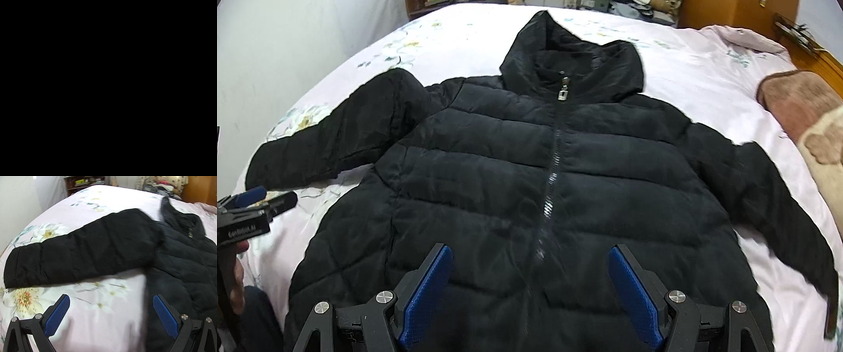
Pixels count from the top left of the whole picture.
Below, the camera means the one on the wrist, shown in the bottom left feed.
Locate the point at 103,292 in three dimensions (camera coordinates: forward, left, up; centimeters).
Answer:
(18.1, 1.0, -5.2)

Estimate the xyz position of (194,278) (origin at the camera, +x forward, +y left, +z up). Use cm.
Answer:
(16.2, -18.8, -3.2)

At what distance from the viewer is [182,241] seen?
0.23m

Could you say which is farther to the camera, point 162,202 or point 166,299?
point 162,202

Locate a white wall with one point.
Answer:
[13, 202]

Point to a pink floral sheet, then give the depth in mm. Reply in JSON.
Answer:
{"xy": [95, 325], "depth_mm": 142}

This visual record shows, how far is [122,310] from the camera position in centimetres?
16.1

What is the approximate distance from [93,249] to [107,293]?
8.5 cm

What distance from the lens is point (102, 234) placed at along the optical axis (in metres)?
0.20

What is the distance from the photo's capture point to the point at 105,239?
0.625ft

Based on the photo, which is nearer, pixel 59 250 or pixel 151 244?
pixel 59 250

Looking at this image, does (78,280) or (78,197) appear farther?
(78,197)

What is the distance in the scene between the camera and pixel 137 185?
4.368 feet

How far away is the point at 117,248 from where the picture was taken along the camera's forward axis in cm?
18.4

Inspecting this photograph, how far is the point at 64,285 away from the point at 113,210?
364 mm

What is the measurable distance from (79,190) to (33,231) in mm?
1587

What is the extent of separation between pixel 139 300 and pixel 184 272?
11.6 centimetres

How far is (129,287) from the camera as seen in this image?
18.9cm

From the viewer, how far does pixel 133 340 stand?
12.5 cm
